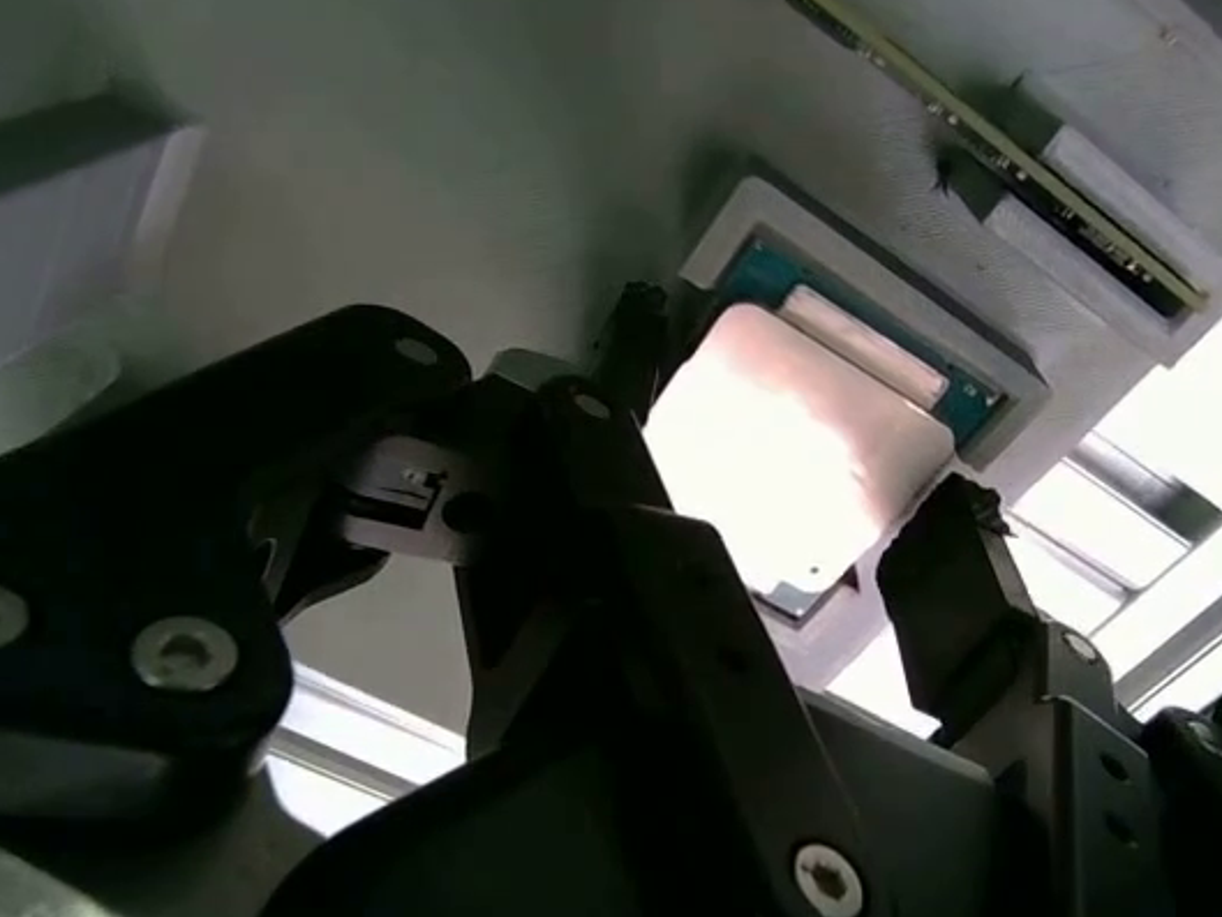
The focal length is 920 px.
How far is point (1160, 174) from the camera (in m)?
0.133
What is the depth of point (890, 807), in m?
0.082
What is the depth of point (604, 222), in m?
0.139
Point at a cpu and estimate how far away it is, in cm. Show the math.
Pixel: (802, 409)
Edge pixels: (677, 376), (884, 535)
Apparent size = √((884 - 677)² + (535 - 376)²) = 261 px
Real size ≈ 4.3 cm
Depth = focal length × real size / apparent size = 920 × 4.3 / 261 = 15.2 cm
